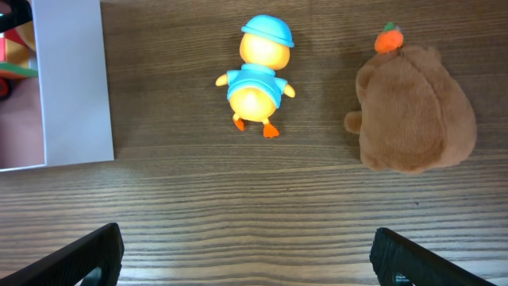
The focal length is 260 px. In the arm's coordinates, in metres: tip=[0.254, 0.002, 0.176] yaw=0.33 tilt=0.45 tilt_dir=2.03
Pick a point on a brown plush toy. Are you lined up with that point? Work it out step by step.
Brown plush toy: pixel (413, 123)
Spot straight below the gripper: (262, 177)
Offset right in the picture ≈ 0.116 m
Offset up in the picture ≈ 0.051 m
Picture right, in the arm's axes = (cos(yaw), sin(yaw)) = (cos(0.33), sin(0.33)) = (0.946, 0.324)
Picture up, in the arm's axes = (-sin(yaw), cos(yaw)) = (-0.324, 0.946)
Move = offset right × picture right + offset up × picture up = 0.116 × (0.946, 0.324) + 0.051 × (-0.324, 0.946) = (0.093, 0.086) m
Target = tip + move = (0.254, 0.002) + (0.093, 0.086) = (0.347, 0.088) m
Length of the move = √(0.093² + 0.086²) = 0.127 m
Lined up (within 0.02 m)? 0.127 ≥ 0.02, so no
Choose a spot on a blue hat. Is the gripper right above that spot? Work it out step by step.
Blue hat: pixel (265, 26)
Spot straight below the gripper: (262, 177)
Offset right in the picture ≈ 0.002 m
Offset up in the picture ≈ 0.145 m
Picture right, in the arm's axes = (cos(yaw), sin(yaw)) = (cos(0.33), sin(0.33)) = (0.946, 0.324)
Picture up, in the arm's axes = (-sin(yaw), cos(yaw)) = (-0.324, 0.946)
Move = offset right × picture right + offset up × picture up = 0.002 × (0.946, 0.324) + 0.145 × (-0.324, 0.946) = (-0.045, 0.138) m
Target = tip + move = (0.254, 0.002) + (-0.045, 0.138) = (0.209, 0.140) m
Length of the move = √((-0.045)² + 0.138²) = 0.145 m
Lined up (within 0.02 m)? 0.145 ≥ 0.02, so no
